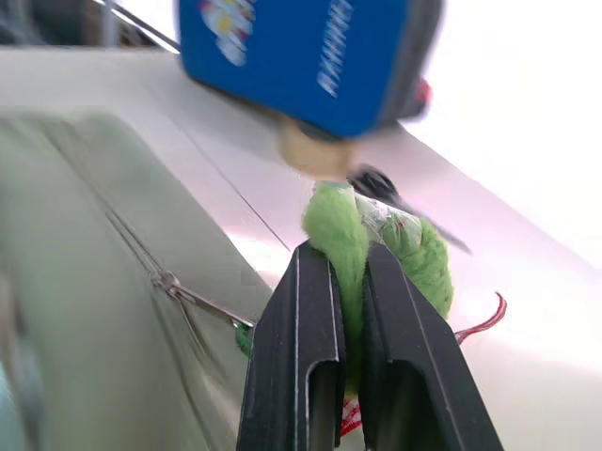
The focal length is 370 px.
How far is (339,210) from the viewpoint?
0.258ft

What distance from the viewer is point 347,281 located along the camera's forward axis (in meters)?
0.071

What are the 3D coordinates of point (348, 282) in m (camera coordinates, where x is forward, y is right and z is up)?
(0.071, 0.010, -0.011)

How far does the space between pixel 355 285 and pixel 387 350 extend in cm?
1.5

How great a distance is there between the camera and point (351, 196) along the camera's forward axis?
0.084 meters

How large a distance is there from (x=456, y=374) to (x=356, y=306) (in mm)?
20

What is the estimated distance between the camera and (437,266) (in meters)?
0.110

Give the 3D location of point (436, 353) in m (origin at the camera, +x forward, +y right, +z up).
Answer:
(0.060, 0.023, -0.021)

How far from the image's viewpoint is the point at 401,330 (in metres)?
0.061

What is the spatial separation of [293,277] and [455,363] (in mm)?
31

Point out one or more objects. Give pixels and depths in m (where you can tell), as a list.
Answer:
- zipper slider (167, 281)
- lime plush (348, 236): 0.075 m

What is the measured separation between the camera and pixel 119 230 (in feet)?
0.915

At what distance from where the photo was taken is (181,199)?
32.9 centimetres

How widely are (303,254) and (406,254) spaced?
1.70 inches

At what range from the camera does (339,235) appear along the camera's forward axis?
76 millimetres
